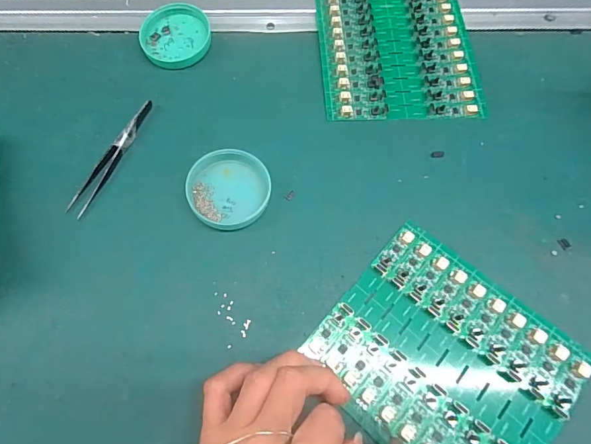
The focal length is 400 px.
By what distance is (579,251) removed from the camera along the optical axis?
330 millimetres

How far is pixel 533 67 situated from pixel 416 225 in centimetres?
19.7

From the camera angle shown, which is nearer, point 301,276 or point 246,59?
point 301,276

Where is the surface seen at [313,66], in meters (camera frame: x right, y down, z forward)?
(0.014, -0.144, 0.367)

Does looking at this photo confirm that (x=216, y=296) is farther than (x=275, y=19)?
No

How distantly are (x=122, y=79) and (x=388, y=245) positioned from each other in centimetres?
27.3

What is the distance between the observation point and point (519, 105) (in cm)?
37.4

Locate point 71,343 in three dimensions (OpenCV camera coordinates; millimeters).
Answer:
(-157, 85, 264)

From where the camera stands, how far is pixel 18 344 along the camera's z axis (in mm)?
258

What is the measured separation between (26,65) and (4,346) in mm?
260

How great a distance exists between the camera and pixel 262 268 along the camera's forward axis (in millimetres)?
298

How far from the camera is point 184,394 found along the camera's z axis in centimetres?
26.2

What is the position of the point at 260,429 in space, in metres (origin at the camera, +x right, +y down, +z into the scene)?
(-0.021, 0.111, 0.225)

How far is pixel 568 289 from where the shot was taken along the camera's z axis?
1.053ft

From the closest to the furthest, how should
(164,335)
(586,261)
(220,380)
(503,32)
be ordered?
(220,380) < (164,335) < (586,261) < (503,32)

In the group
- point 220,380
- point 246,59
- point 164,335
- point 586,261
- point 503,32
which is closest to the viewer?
point 220,380

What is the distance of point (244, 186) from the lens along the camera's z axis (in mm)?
319

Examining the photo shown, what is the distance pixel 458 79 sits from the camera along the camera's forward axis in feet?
1.221

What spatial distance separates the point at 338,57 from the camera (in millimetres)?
365

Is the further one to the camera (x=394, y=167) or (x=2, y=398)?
(x=394, y=167)

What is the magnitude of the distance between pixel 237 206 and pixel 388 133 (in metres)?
0.143

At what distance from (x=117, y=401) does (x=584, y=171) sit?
389 millimetres

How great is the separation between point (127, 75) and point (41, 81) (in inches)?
3.30
